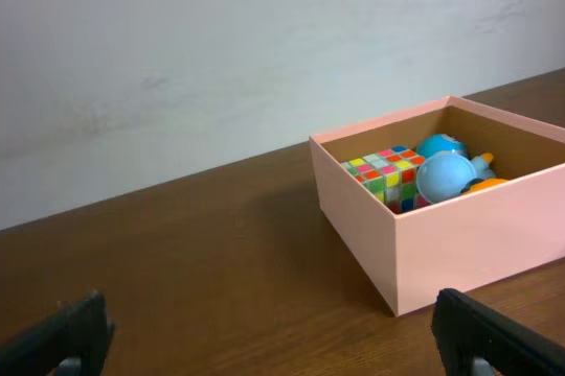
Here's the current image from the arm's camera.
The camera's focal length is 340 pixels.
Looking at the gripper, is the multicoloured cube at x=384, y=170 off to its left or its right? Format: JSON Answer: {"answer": "right"}
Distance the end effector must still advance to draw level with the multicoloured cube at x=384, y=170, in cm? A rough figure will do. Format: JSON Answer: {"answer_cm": 28}
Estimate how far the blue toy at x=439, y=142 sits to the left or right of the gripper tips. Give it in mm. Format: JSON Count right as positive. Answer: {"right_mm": 191}
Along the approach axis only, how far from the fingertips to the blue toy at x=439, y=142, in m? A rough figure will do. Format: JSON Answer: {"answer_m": 0.30}
